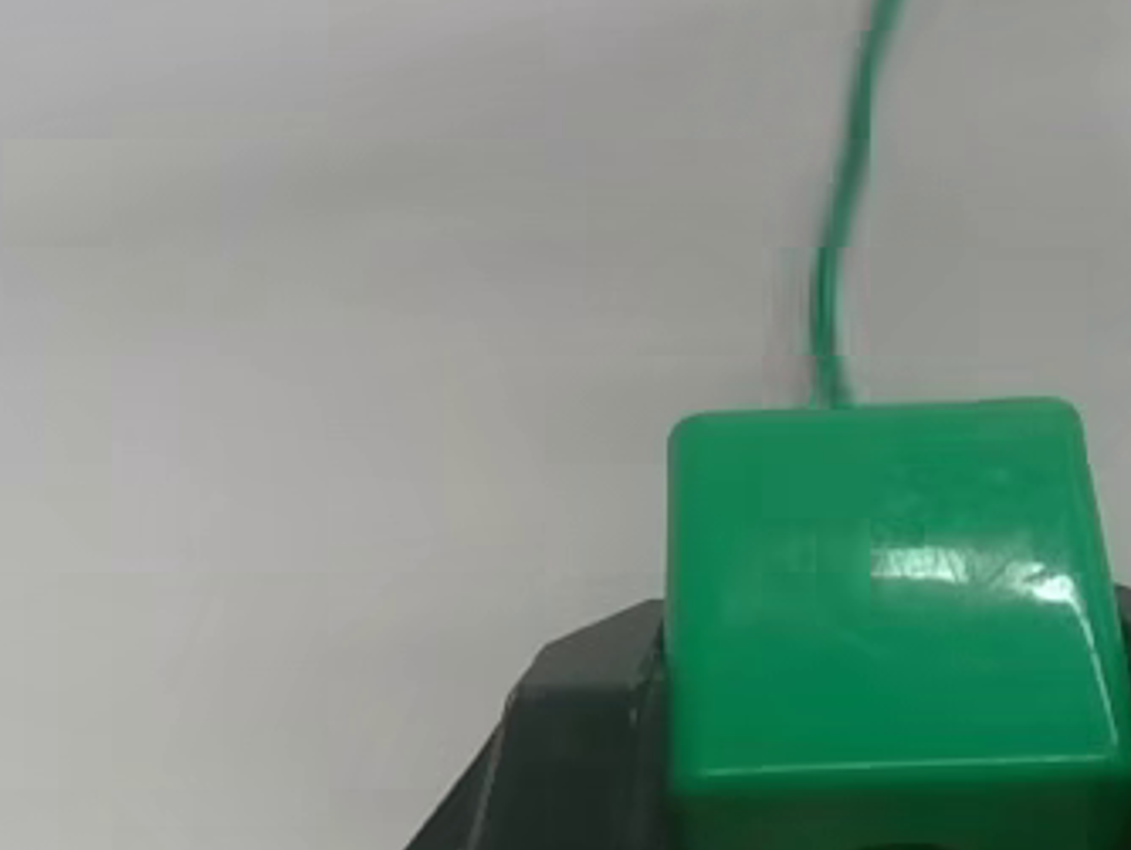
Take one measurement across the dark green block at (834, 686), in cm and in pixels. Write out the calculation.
True size ≈ 2.6 cm
Edge pixels: (675, 693), (1128, 674)
Size in pixels = sqrt((1128 - 675)^2 + (693 - 674)^2) = 453 px
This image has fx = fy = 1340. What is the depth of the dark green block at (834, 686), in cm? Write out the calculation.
Depth = focal length * true size / size in pixels = 1340 * 2.6 / 453 = 7.7 cm
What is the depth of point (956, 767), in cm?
7.5
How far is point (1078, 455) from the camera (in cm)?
8.8
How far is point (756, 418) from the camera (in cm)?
9.1
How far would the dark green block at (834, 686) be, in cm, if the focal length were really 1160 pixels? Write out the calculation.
Depth = focal length * true size / size in pixels = 1160 * 2.6 / 453 = 6.7 cm
